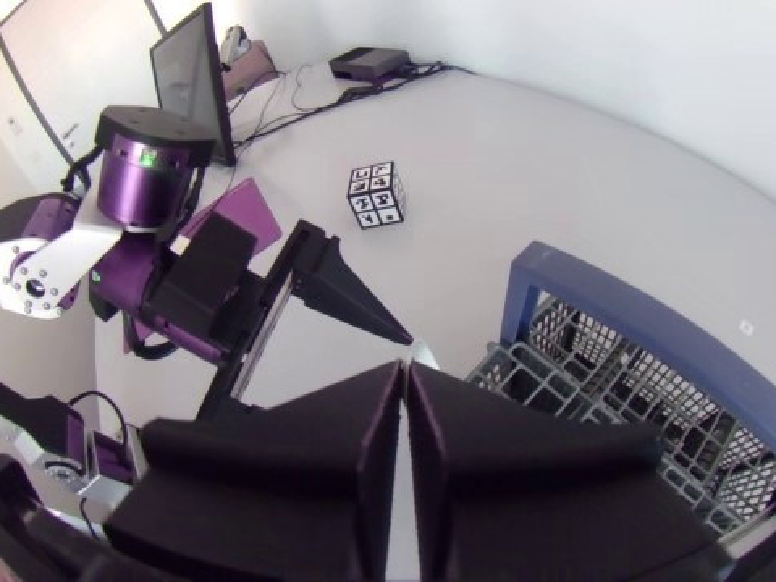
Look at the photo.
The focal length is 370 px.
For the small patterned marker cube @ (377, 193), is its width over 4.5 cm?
yes
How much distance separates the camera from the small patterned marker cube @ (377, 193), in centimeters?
About 44.9 cm from the camera.
